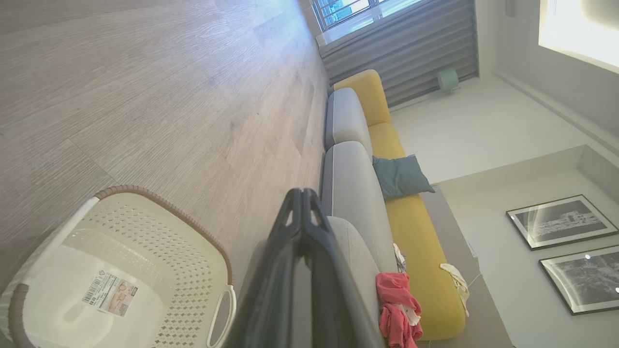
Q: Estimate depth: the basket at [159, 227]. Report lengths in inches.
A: ~16.6 inches
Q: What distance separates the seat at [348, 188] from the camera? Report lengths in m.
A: ~1.480 meters
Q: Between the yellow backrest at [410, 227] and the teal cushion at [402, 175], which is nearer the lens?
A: The yellow backrest
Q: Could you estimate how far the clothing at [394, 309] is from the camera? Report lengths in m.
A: ~0.598 meters
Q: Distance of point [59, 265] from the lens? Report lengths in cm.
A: ~34.2 centimeters
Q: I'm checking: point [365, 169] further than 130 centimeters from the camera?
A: Yes
